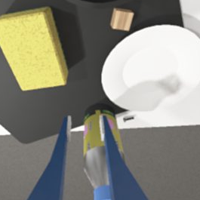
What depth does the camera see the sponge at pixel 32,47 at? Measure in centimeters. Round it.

Looks like 16 centimeters.

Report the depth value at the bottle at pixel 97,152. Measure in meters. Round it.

Somewhere near 0.22 meters.

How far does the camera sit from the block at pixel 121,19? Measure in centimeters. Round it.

17 centimeters, roughly.

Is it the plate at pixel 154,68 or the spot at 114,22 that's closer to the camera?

The spot at 114,22 is in front.

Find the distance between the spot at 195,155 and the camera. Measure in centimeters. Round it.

About 164 centimeters from the camera.

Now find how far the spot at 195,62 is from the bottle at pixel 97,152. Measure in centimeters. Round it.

About 17 centimeters, straight-line.

